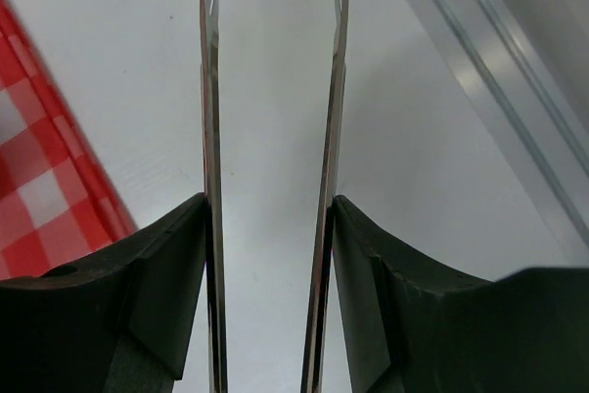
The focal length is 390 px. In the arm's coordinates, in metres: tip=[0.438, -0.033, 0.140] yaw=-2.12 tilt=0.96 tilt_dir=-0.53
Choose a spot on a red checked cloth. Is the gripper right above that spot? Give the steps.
Red checked cloth: pixel (44, 207)
Spot straight below the gripper: (280, 197)
Error right in the image ≈ -0.158 m
Error up in the image ≈ -0.008 m
Image right, in the arm's axes = (cos(yaw), sin(yaw)) = (cos(-2.12), sin(-2.12)) = (-0.522, -0.853)
Image up, in the arm's axes = (-sin(yaw), cos(yaw)) = (0.853, -0.522)
Move = error right × image right + error up × image up = -0.158 × (-0.522, -0.853) + (-0.008) × (0.853, -0.522) = (0.076, 0.139) m
New position = tip + move = (0.438, -0.033) + (0.076, 0.139) = (0.514, 0.106) m
Distance to move = √(0.076² + 0.139²) = 0.158 m
Lined up (within 0.02 m)? 0.158 ≥ 0.02, so no
